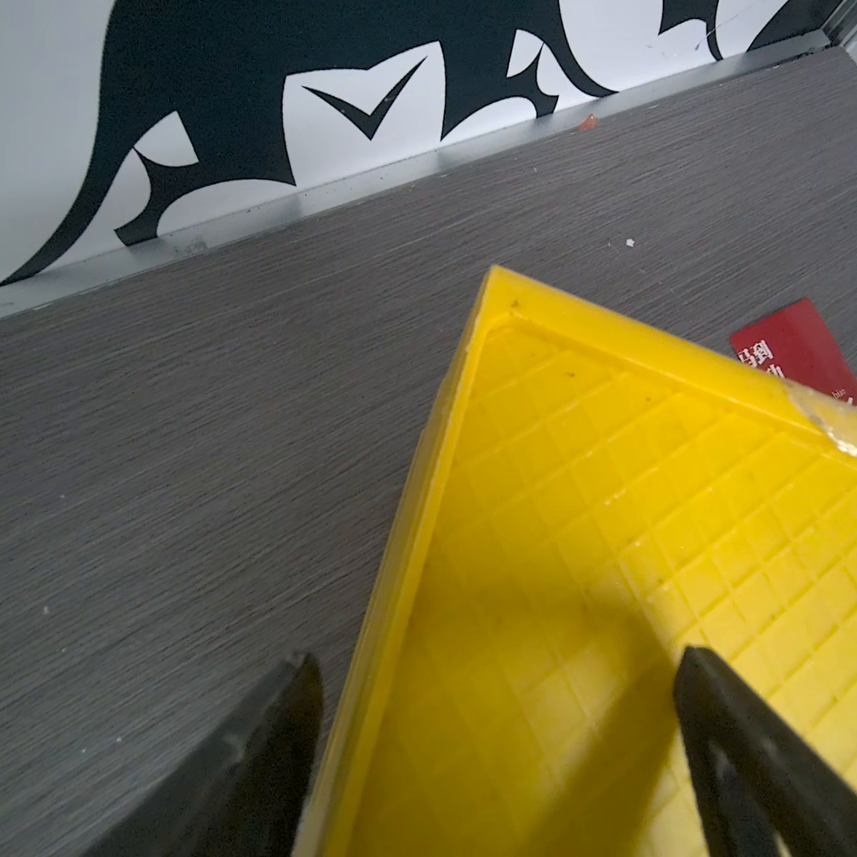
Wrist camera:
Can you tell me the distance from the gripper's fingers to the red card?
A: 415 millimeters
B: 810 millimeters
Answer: A
